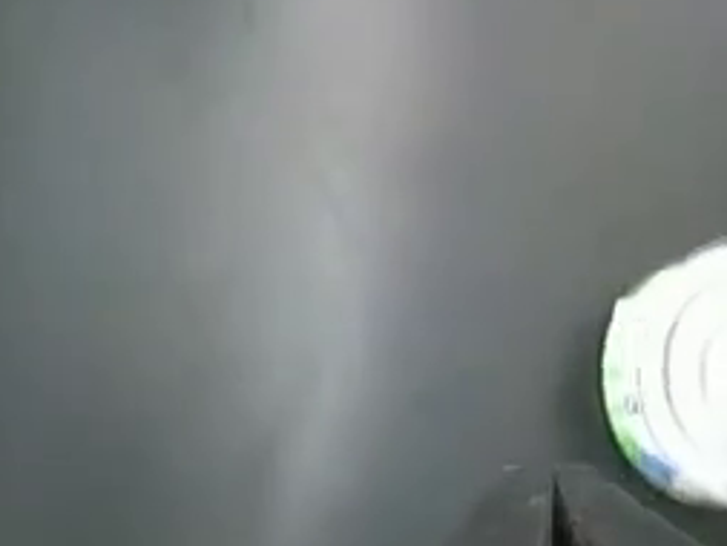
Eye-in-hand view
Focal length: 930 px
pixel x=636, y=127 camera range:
314mm
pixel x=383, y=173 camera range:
296mm
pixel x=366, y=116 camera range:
298mm
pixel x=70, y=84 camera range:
284mm
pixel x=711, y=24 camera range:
327mm
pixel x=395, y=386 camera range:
285mm
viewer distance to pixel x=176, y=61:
291mm
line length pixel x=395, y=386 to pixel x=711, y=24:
173mm
